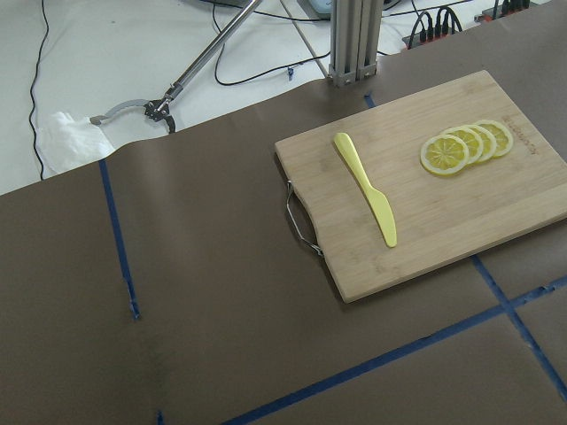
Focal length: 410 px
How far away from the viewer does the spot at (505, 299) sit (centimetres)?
46.6
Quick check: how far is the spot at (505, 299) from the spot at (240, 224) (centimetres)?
32.8
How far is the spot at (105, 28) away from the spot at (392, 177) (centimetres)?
76.1
